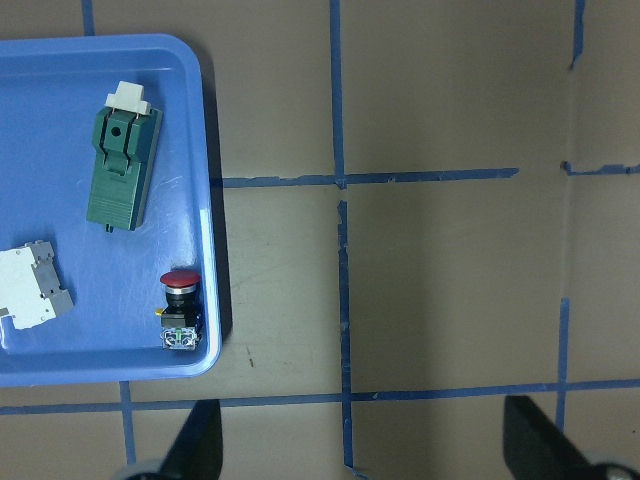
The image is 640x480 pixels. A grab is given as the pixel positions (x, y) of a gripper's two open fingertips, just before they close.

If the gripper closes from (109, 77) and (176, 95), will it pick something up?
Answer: No

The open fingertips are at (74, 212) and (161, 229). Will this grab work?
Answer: No

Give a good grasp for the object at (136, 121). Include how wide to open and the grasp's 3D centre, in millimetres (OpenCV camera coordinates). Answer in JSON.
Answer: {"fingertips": [[91, 151], [158, 168]], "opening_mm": 65, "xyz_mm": [-191, -79, 448]}

